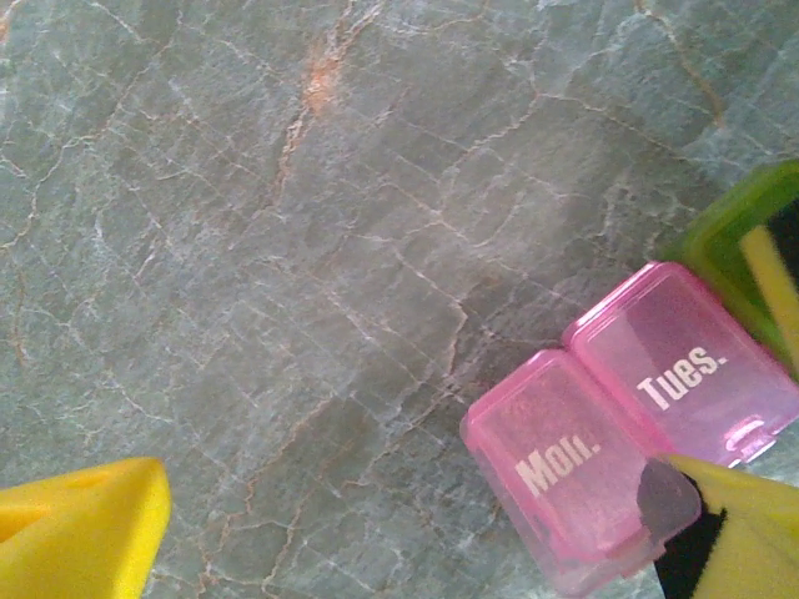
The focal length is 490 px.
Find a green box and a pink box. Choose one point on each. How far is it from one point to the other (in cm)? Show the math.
Green box: at (708, 248), depth ≈ 9.5 cm
Pink box: at (687, 373), depth ≈ 9.6 cm
Offset in the image plane ≈ 2.5 cm
Depth offset = 9.6 - 9.5 = 0.1 cm
Total distance = √(offset in the image plane² + depth offset²) = √(2.5² + 0.1²) = 2.5 cm
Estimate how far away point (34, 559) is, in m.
0.061
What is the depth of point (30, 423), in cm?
15.1
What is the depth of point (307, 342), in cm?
13.5
